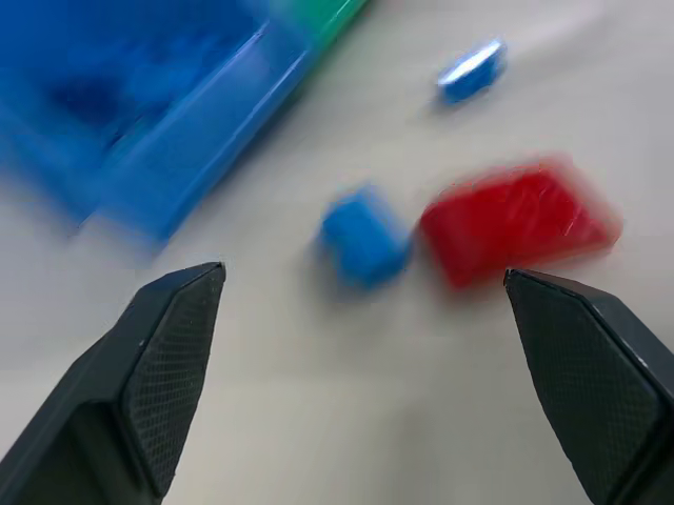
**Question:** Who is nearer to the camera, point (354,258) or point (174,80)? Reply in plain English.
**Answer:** Point (354,258) sits closer.

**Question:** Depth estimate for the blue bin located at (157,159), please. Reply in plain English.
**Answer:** It's about 14.8 cm away.

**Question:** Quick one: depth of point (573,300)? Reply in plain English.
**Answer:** Somewhere near 7.4 cm.

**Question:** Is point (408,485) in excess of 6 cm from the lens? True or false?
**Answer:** true

